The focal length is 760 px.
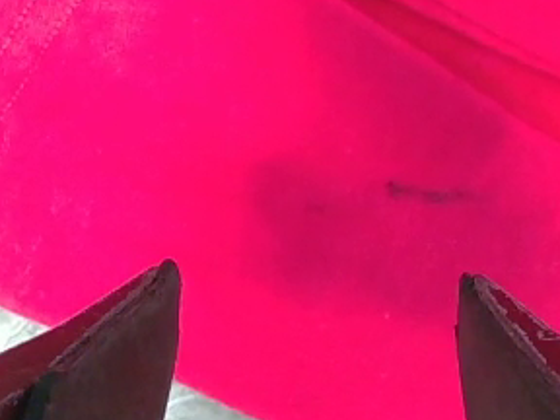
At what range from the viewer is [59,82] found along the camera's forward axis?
6.98 inches

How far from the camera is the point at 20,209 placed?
0.615 ft

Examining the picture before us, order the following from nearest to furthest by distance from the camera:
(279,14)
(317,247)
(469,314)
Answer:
(469,314)
(279,14)
(317,247)

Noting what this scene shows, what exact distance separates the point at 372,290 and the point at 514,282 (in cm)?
3.9

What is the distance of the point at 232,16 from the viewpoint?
6.81 inches

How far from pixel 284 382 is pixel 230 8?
0.10m

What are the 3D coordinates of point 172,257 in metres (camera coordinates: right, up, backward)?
(-0.027, -0.012, -0.197)

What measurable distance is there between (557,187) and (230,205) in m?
0.08

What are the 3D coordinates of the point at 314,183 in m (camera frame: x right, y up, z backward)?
(0.009, 0.007, -0.190)

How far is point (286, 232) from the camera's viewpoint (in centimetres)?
19.5

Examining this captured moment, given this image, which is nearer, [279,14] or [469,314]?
[469,314]

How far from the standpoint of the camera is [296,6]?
17.2 centimetres

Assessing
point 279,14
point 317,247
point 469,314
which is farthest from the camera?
point 317,247

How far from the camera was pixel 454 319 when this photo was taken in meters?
0.21

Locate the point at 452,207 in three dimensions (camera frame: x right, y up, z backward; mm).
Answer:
(44, 1, -192)

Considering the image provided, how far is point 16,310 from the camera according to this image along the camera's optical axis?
19.6cm

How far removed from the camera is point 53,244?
192mm

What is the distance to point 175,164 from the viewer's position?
0.615 feet

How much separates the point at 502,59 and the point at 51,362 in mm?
126

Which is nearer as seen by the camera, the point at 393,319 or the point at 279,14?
the point at 279,14

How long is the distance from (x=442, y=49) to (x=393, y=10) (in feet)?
0.05

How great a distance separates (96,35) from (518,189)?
10.9 centimetres

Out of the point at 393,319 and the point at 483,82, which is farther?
the point at 393,319
